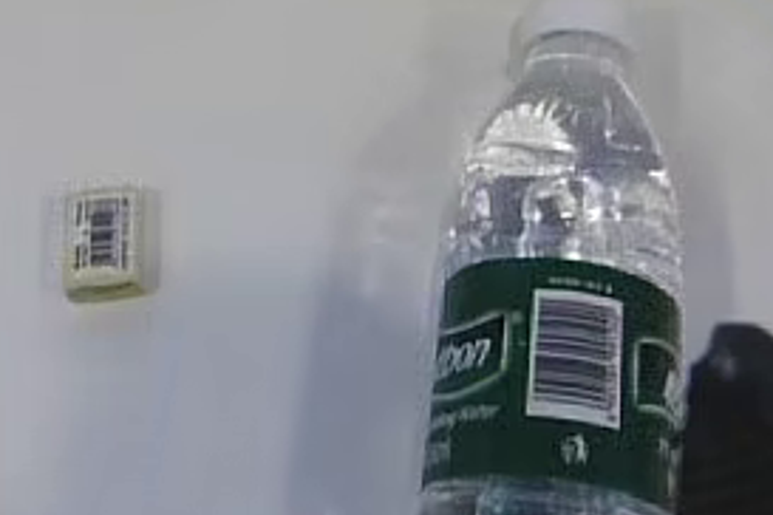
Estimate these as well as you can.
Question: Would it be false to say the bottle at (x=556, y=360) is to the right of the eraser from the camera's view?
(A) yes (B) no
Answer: B

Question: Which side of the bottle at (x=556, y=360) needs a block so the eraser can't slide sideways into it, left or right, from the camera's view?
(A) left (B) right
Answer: A

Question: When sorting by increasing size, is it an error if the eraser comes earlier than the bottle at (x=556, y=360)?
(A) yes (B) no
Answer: B

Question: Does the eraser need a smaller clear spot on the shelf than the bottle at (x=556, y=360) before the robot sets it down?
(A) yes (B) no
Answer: A

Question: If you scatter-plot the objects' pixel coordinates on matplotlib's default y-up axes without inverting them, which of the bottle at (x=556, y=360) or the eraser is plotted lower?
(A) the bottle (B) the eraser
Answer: B

